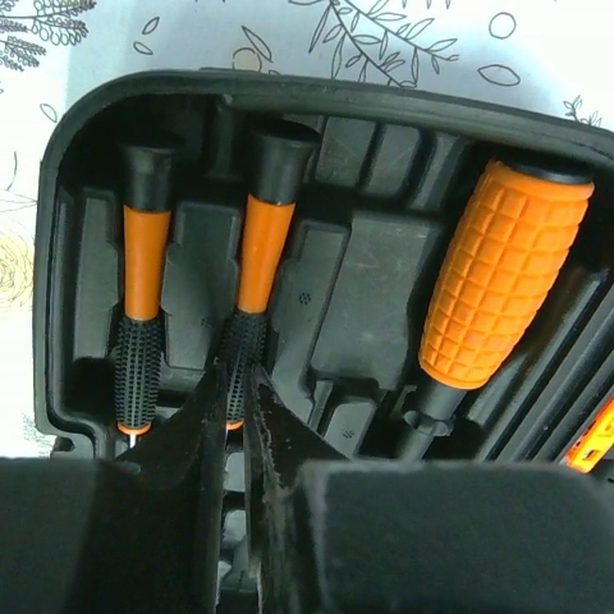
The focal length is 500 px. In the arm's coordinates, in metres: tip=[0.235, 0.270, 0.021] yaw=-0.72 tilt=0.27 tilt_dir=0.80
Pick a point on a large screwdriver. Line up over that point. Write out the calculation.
Large screwdriver: pixel (518, 227)
Going straight down, the gripper lands at: (234, 328)
Error right in the image ~ 0.067 m
Error up in the image ~ 0.051 m
Image right, in the arm's axes = (cos(yaw), sin(yaw)) = (cos(-0.72), sin(-0.72)) = (0.752, -0.659)
Image up, in the arm's axes = (-sin(yaw), cos(yaw)) = (0.659, 0.752)
Move = error right * image right + error up * image up = 0.067 * (0.752, -0.659) + 0.051 * (0.659, 0.752) = (0.084, -0.006) m
Goal = tip + move = (0.235, 0.270) + (0.084, -0.006) = (0.319, 0.264) m
Distance to move = sqrt(0.084**2 + (-0.006)**2) = 0.084 m
Already lined up (within 0.02 m)? 0.084 >= 0.02, so no
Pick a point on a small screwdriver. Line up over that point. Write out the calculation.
Small screwdriver: pixel (149, 156)
Going straight down, the gripper lands at: (234, 328)
Error right in the image ~ -0.018 m
Error up in the image ~ 0.066 m
Image right, in the arm's axes = (cos(yaw), sin(yaw)) = (cos(-0.72), sin(-0.72)) = (0.752, -0.659)
Image up, in the arm's axes = (-sin(yaw), cos(yaw)) = (0.659, 0.752)
Move = error right * image right + error up * image up = -0.018 * (0.752, -0.659) + 0.066 * (0.659, 0.752) = (0.030, 0.061) m
Goal = tip + move = (0.235, 0.270) + (0.030, 0.061) = (0.265, 0.331) m
Distance to move = sqrt(0.030**2 + 0.061**2) = 0.068 m
Already lined up (within 0.02 m)? 0.068 >= 0.02, so no
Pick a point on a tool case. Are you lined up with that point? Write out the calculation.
Tool case: pixel (402, 156)
Going straight down, the gripper lands at: (234, 328)
Error right in the image ~ 0.043 m
Error up in the image ~ 0.062 m
Image right, in the arm's axes = (cos(yaw), sin(yaw)) = (cos(-0.72), sin(-0.72)) = (0.752, -0.659)
Image up, in the arm's axes = (-sin(yaw), cos(yaw)) = (0.659, 0.752)
Move = error right * image right + error up * image up = 0.043 * (0.752, -0.659) + 0.062 * (0.659, 0.752) = (0.073, 0.018) m
Goal = tip + move = (0.235, 0.270) + (0.073, 0.018) = (0.308, 0.288) m
Distance to move = sqrt(0.073**2 + 0.018**2) = 0.075 m
Lined up (within 0.02 m)? 0.075 >= 0.02, so no
